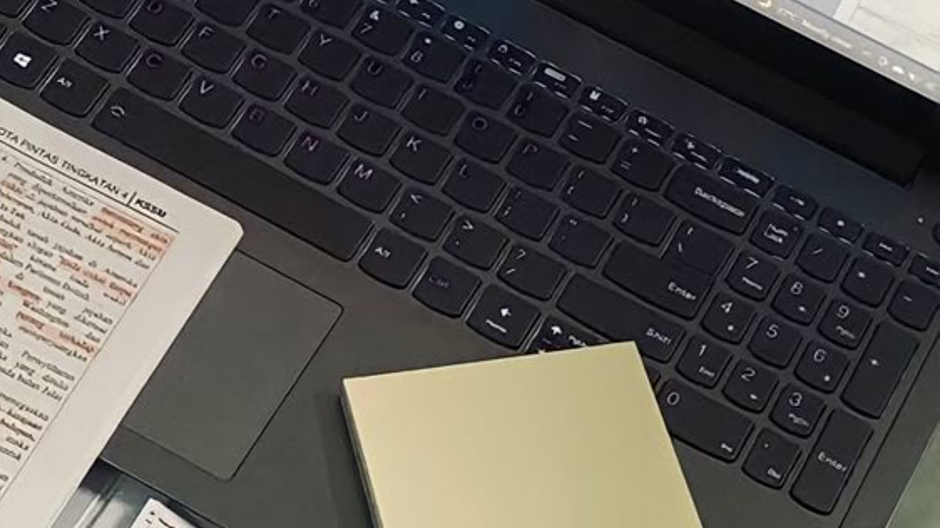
- the trackpad located at (231,366) depth value (meters): 0.714
- measured distance the point at (852,104) to the trackpad located at (231,366) (meters): 0.197
- measured depth of the black keyboard key located at (235,174) (meters): 0.742
- the point at (648,269) camera range (meters): 0.743
- the point at (577,151) depth (from camera) (meters): 0.761
- camera-to-point at (852,104) distance (meters): 0.759
- the point at (843,441) depth from viewpoint (meters): 0.723
